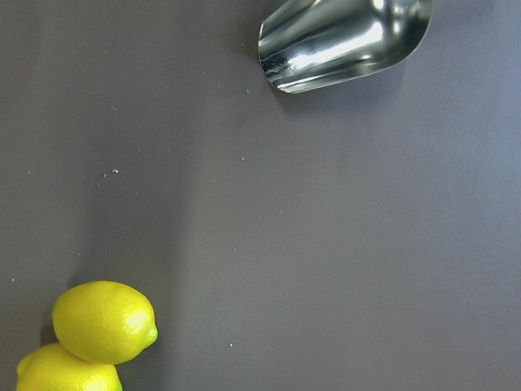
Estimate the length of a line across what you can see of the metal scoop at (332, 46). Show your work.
Actual span ~ 13.6 cm
Edges: (258, 46), (417, 46)
Span in the image = 417 - 258 = 159 px
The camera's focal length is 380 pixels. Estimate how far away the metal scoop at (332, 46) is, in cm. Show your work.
Distance from the camera = focal length * actual span / span in the image = 380 * 13.6 / 159 = 32.5 cm
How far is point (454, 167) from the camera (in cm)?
36.7
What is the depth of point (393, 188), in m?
0.37
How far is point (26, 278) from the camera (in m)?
0.36
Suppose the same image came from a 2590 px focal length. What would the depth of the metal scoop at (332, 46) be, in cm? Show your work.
Distance from the camera = focal length * actual span / span in the image = 2590 * 13.6 / 159 = 221.5 cm
